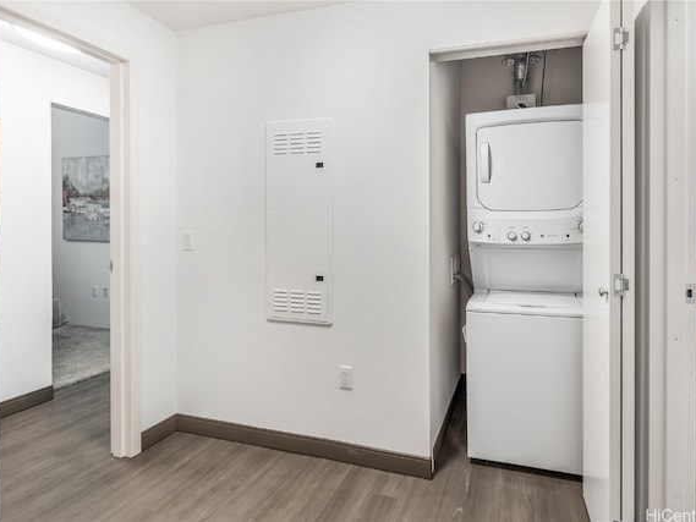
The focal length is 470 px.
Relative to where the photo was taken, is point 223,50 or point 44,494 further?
point 223,50

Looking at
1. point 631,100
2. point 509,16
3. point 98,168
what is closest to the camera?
point 631,100

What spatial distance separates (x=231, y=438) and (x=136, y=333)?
811 millimetres

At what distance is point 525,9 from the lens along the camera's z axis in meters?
2.11

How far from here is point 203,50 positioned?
108 inches

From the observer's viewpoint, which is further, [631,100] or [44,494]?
[44,494]

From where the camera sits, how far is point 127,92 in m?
2.49

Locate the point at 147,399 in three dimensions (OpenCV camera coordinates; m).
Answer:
(-1.12, 0.77, 2.65)

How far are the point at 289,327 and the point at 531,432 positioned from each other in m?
1.35

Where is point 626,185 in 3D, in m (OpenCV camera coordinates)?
(0.93, -0.25, 1.56)

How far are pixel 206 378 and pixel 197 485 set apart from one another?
0.69m

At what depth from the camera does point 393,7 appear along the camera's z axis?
2.30 m

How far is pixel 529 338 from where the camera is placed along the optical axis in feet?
7.53

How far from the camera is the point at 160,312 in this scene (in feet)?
8.99

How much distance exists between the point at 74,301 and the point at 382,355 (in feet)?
14.9

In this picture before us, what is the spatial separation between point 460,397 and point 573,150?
1845 millimetres

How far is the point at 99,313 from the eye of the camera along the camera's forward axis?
537 centimetres

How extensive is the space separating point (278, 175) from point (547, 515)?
6.79 feet

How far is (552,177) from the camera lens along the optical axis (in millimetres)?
2496

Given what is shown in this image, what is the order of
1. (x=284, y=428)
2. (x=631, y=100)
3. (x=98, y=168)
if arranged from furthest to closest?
(x=98, y=168), (x=284, y=428), (x=631, y=100)

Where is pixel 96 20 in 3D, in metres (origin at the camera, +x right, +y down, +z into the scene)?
(-1.22, -1.17, 2.30)

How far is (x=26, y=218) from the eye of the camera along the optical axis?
127 inches
